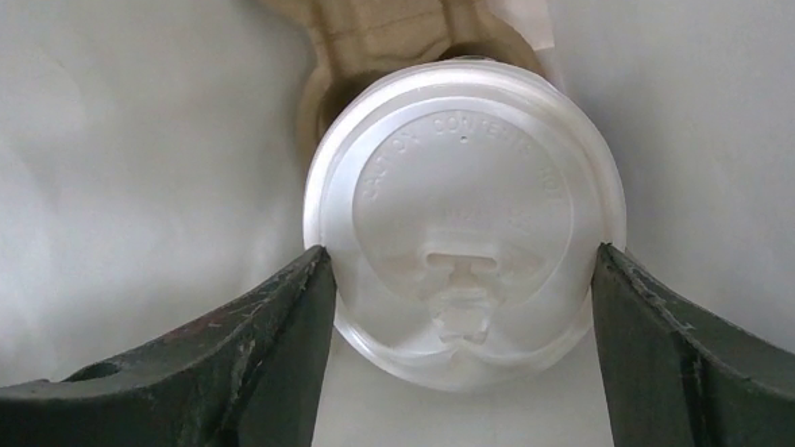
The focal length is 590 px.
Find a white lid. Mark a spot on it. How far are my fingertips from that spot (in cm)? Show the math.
Where the fingertips would meet: pixel (466, 259), depth ≈ 14.9 cm
White lid: pixel (463, 207), depth ≈ 14.9 cm
Ahead = object depth - fingertip depth = 14.9 - 14.9 = 0.0 cm
Right of the fingertips ≈ -0.1 cm
Down from the fingertips ≈ -1.3 cm
Straight-line distance = √(ahead² + right² + down²) = √(0.0² + (-0.1)² + (-1.3)²) = 1.3 cm
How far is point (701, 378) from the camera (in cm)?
7.8
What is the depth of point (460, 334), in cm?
15.7
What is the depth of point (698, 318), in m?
0.10
